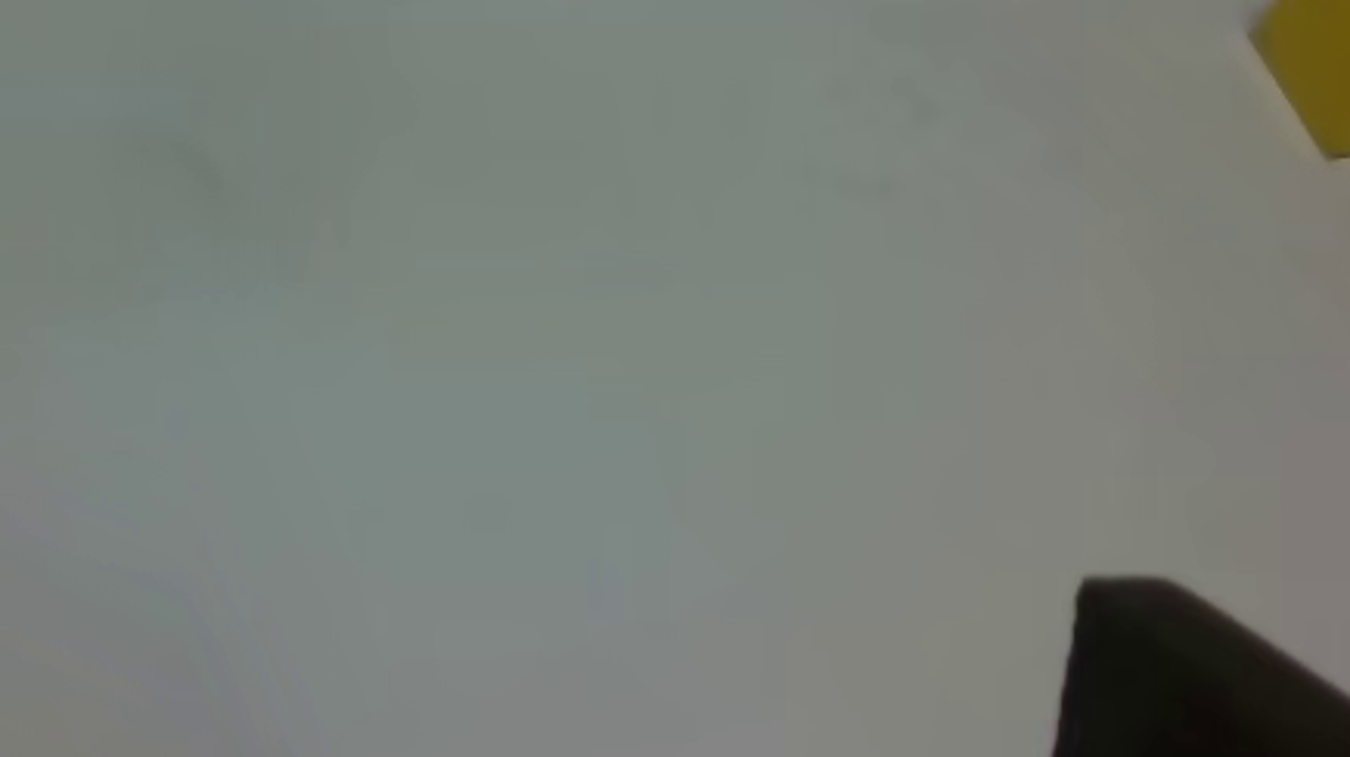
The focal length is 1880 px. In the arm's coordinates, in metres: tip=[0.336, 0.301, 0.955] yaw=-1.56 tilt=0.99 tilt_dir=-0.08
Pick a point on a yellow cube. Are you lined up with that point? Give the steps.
Yellow cube: at (1336, 44)
Where the gripper would land if lowered straight down: below the image
Error right in the image ~ 0.237 m
Error up in the image ~ 0.218 m
Image right, in the arm's axes = (cos(yaw), sin(yaw)) = (cos(-1.56), sin(-1.56)) = (0.011, -1.000)
Image up, in the arm's axes = (-sin(yaw), cos(yaw)) = (1.000, 0.011)
Move = error right * image right + error up * image up = 0.237 * (0.011, -1.000) + 0.218 * (1.000, 0.011) = (0.221, -0.235) m
Goal = tip + move = (0.336, 0.301) + (0.221, -0.235) = (0.557, 0.066) m
Distance to move = sqrt(0.221**2 + (-0.235)**2) = 0.323 m
Lined up (within 0.02 m)? 0.323 >= 0.02, so no
